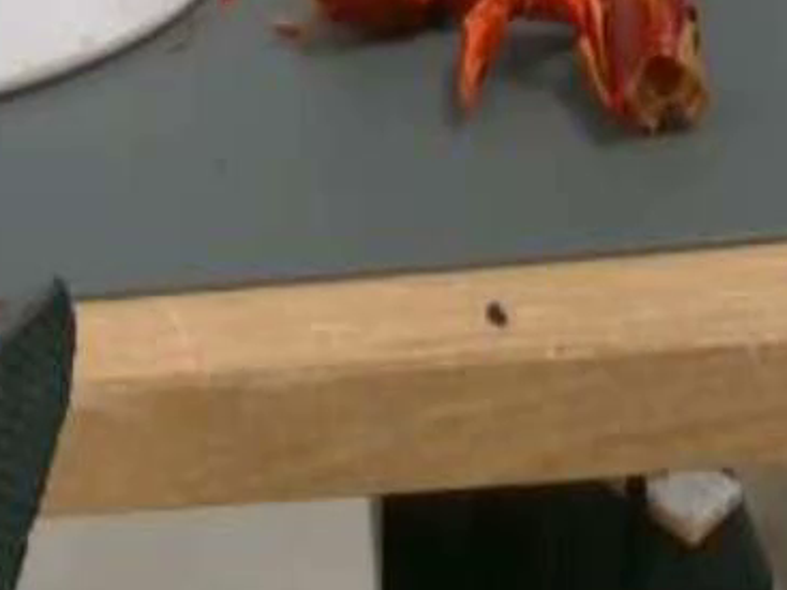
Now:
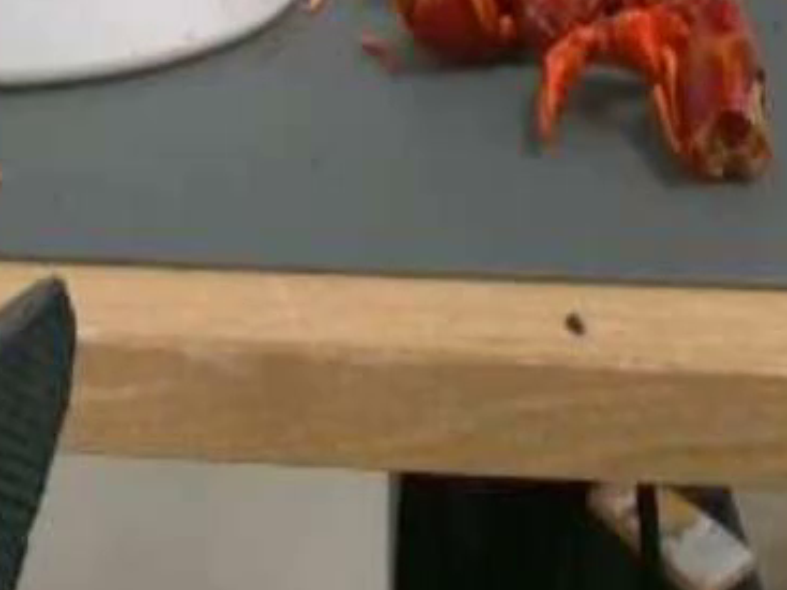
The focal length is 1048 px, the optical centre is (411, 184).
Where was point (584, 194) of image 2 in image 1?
[509, 164]
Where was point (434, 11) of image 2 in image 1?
out of view
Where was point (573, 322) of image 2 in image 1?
[495, 313]
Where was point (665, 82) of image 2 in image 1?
[592, 32]
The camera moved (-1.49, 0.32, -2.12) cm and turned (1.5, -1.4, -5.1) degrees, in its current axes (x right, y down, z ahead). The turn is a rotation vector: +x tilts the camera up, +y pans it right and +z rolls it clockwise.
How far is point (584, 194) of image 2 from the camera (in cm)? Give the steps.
Same point in image 1: (509, 164)
Lens distortion: small
Corrected for the turn = (509, 164) rotated by (-1.5, 1.4, 5.1) degrees = (535, 201)
Shift in x = 535 - 584 = -49 px
Pixels from centre = 535 - 411 = 124 px
Depth = (focal length * move right - pixels from centre * move ahead) / shift = (1048 * (-1.49) - 124 * (-2.12)) / (-49) = (-1561.52 - (-262.88)) / (-49) = -1298.64 / (-49) = 26.5 cm
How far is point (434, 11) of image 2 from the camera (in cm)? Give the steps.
Same point in image 1: out of view, so can't triangulate
Estimated depth: about 32.5 cm
